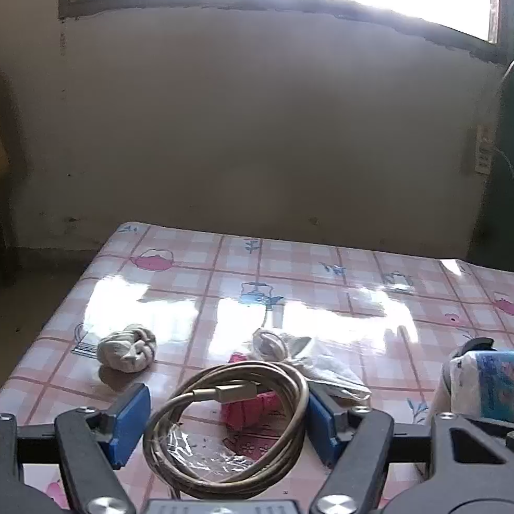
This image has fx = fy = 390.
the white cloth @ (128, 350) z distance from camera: 370mm
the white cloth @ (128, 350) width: 62mm
